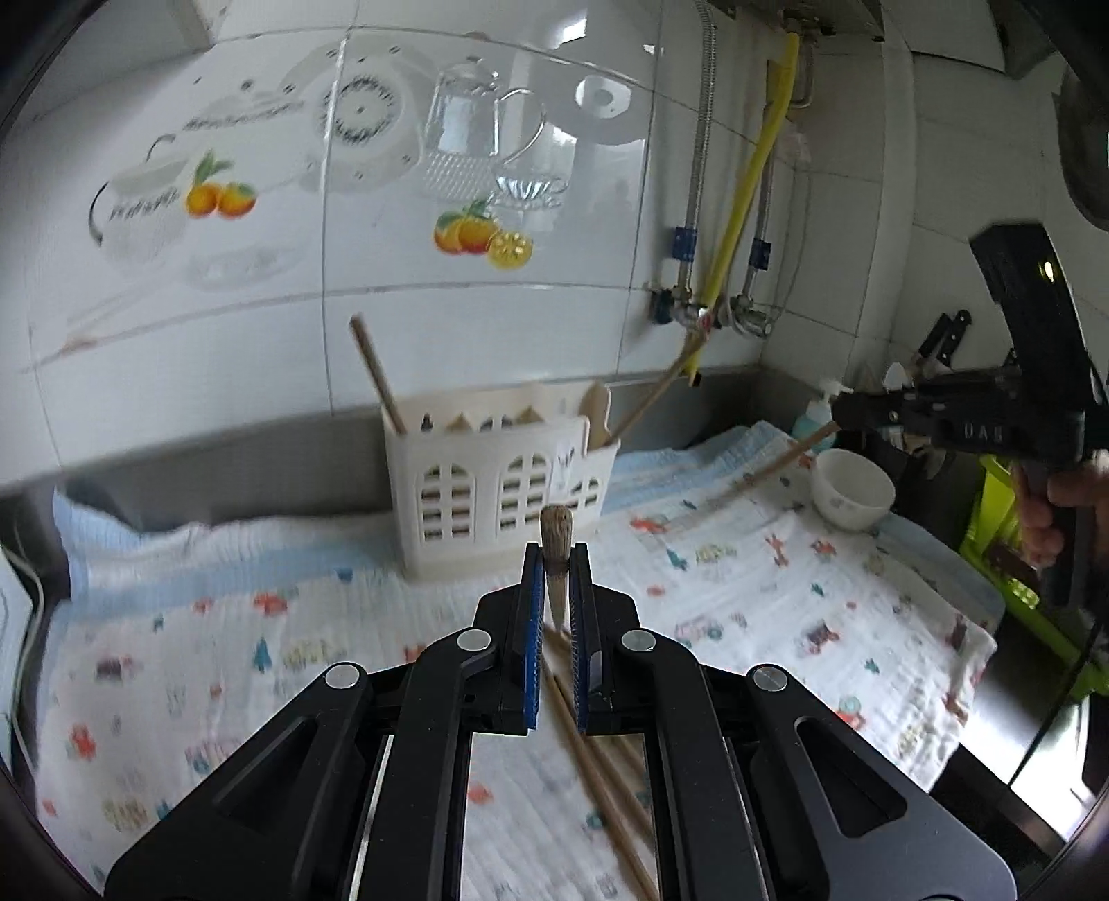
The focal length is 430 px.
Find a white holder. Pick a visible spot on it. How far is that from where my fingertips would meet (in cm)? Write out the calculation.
Where the fingertips would meet: at (558, 559), depth ≈ 13.1 cm
White holder: at (496, 486), depth ≈ 31.5 cm
Ahead = object depth - fingertip depth = 31.5 - 13.1 = 18.4 cm
Right of the fingertips ≈ -4.6 cm
Down from the fingertips ≈ -0.7 cm
Straight-line distance = √(ahead² + right² + down²) = √(18.4² + (-4.6)² + (-0.7)²) = 19.0 cm
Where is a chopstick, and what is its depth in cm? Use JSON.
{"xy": [556, 539], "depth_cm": 12.0}
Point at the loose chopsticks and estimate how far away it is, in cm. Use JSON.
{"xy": [597, 749], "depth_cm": 22.2}
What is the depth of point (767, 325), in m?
0.502
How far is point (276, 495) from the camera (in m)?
0.334
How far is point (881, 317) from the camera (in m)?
0.547
